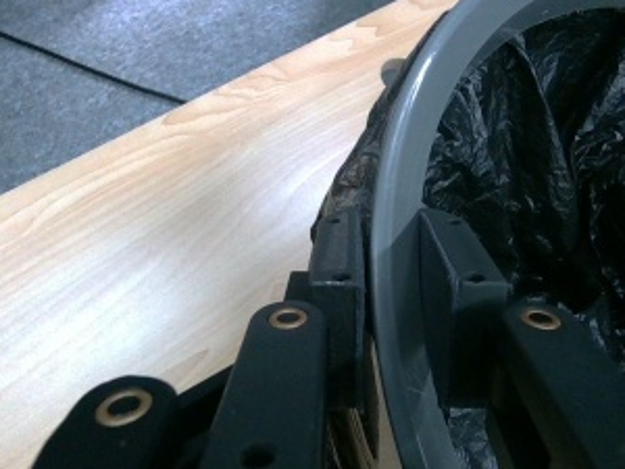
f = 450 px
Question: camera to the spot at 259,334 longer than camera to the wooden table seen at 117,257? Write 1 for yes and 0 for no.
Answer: 0

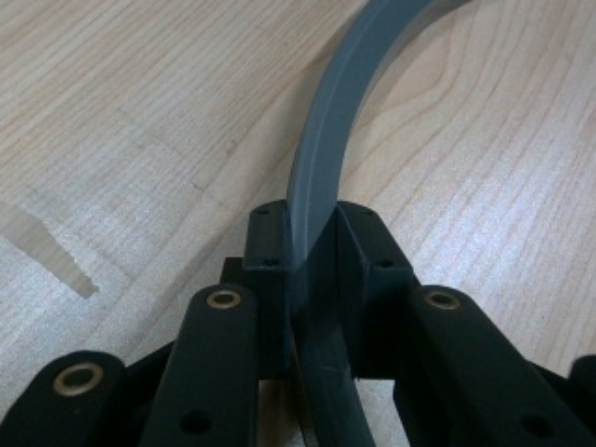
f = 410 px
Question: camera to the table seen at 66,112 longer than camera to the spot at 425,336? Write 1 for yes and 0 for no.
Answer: 1

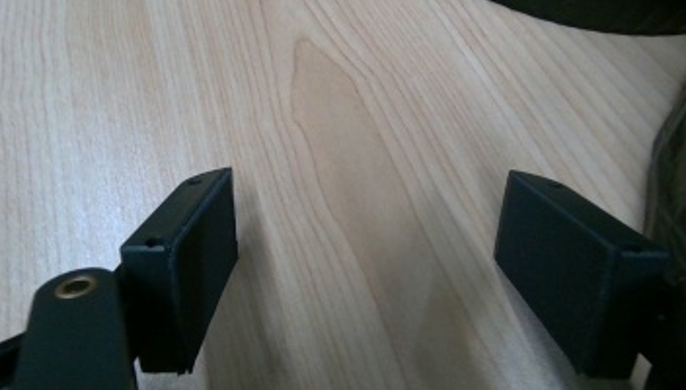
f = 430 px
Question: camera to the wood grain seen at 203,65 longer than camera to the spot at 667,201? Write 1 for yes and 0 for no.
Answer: 1

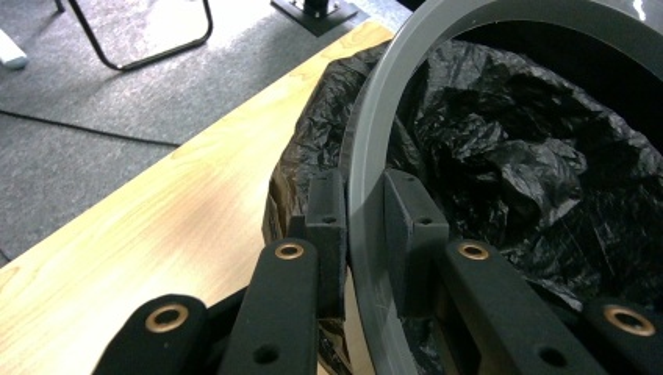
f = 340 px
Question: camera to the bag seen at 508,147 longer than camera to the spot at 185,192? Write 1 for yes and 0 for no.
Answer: 0

